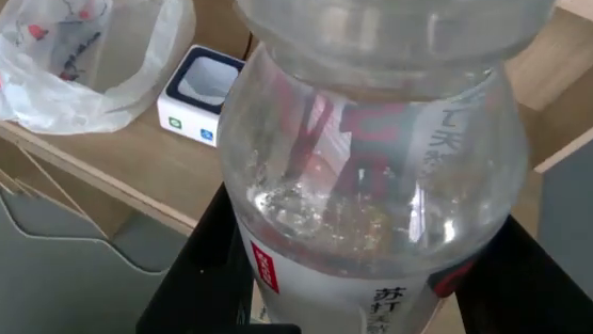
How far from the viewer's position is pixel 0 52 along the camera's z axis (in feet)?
1.311

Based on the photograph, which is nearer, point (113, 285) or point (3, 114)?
point (3, 114)

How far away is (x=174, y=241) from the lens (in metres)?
1.125

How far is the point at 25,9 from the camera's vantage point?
492mm

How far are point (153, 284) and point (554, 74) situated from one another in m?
1.115

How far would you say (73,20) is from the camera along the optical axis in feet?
1.799

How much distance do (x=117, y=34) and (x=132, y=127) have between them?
0.158m

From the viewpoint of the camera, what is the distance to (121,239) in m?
1.104

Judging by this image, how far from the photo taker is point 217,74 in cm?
49.2

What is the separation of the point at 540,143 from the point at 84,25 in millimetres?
768

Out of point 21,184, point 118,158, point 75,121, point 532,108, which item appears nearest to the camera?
point 75,121

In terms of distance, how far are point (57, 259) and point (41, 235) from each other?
0.316ft

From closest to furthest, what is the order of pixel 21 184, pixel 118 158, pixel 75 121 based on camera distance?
pixel 75 121 < pixel 118 158 < pixel 21 184

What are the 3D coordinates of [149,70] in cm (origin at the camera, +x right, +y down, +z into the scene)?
(-19.2, -12.6, 47.1)

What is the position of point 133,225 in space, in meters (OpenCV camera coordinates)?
(-0.514, 0.187, 1.129)

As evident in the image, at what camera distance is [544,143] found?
1.872ft

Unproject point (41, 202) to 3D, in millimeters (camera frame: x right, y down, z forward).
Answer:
(-799, 111, 1127)

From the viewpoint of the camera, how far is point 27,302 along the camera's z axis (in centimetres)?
99.7

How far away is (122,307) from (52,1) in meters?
0.824

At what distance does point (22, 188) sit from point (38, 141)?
0.803m

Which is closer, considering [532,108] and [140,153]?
[140,153]

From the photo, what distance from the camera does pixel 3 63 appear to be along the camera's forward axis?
0.396m

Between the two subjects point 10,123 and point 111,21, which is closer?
point 10,123
